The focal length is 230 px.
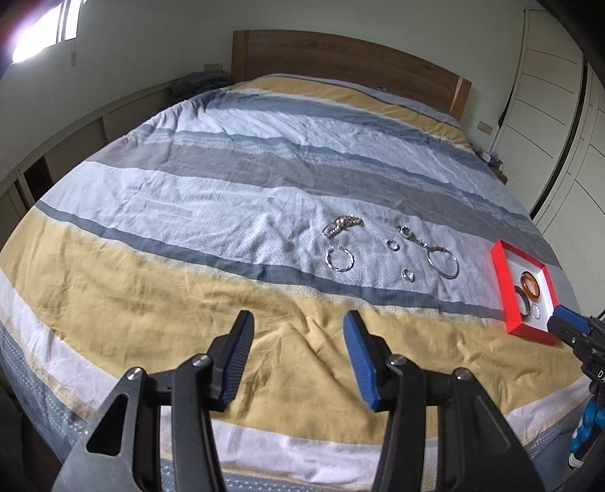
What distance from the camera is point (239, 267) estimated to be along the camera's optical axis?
0.284 m

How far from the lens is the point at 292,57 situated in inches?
48.48

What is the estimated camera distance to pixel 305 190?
1.362ft

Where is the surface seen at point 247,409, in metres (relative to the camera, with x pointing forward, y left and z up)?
(0.180, 0.050, -0.146)

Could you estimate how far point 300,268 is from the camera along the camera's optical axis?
0.966 feet

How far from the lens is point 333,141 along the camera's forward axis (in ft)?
2.065

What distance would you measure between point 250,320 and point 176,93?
190.3cm

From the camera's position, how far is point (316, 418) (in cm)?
17.6

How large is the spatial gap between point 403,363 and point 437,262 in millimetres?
331

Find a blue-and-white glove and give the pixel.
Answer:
(590, 428)

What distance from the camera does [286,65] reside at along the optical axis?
1.279m

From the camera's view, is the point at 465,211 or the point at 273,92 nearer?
the point at 465,211

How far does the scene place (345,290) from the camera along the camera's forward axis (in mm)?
282

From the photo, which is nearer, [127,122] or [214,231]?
[214,231]

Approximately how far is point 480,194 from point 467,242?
15.05 inches

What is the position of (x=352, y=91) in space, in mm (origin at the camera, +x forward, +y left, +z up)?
(1110, -319, 978)

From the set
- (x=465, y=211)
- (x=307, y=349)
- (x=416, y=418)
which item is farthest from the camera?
(x=465, y=211)

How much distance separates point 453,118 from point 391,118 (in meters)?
0.670
